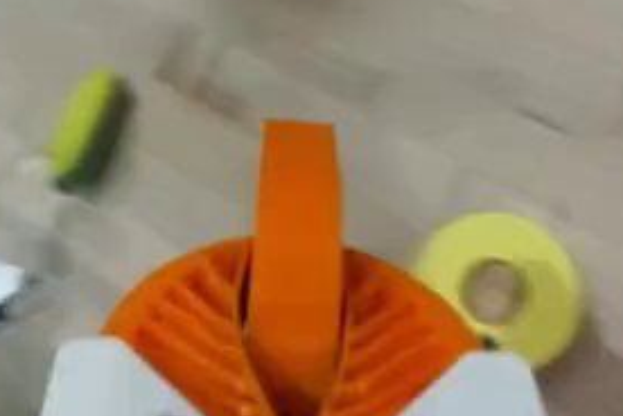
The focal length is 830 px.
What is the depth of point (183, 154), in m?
0.566
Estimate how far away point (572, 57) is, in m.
0.483
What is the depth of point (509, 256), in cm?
45.7
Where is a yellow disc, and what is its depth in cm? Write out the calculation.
Location: (481, 240)
Edges: (450, 223), (572, 340)
Span in the image = sqrt((572 - 450)^2 + (340 - 223)^2) = 169 px
True span ≈ 9.1 cm
Depth = focal length * true span / span in the image = 830 * 9.1 / 169 = 44.7 cm
